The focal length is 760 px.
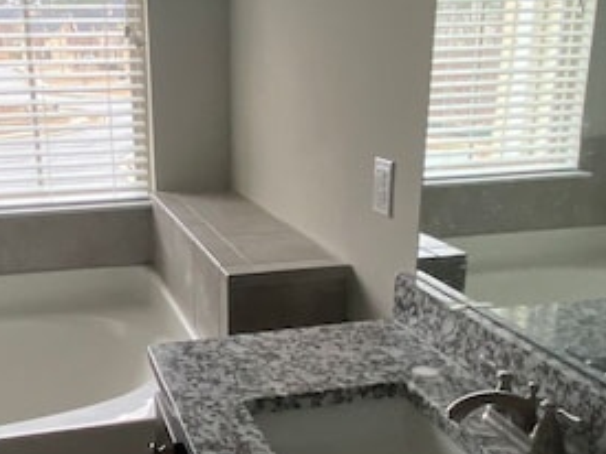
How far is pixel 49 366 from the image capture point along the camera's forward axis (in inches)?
109

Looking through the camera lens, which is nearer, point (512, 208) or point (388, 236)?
point (512, 208)

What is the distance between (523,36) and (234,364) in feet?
2.52

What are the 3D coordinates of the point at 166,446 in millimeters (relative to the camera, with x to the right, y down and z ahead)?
(-259, 414, 1389)

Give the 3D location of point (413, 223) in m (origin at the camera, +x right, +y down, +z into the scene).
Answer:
(0.23, 0.00, 1.66)

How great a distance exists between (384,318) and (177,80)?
4.97ft

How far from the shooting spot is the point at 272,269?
77.9 inches

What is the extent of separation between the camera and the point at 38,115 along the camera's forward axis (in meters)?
2.81

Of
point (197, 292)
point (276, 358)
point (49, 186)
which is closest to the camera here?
point (276, 358)

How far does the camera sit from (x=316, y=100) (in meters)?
2.14

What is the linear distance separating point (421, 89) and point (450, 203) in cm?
24

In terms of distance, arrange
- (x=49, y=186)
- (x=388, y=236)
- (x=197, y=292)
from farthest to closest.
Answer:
(x=49, y=186) > (x=197, y=292) > (x=388, y=236)

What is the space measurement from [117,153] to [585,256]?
2.06 meters

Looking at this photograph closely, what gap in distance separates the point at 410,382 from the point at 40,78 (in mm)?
2017

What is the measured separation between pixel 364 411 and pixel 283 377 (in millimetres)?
154

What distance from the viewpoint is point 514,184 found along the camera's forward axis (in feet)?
4.79

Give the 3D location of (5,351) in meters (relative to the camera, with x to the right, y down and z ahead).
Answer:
(-1.13, 0.47, 2.74)

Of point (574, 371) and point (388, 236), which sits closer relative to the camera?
point (574, 371)

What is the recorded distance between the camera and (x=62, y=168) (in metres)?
2.89

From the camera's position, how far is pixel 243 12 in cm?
276

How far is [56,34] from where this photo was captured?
276 centimetres

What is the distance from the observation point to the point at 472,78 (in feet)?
4.95

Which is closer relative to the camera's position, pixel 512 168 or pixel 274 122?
pixel 512 168
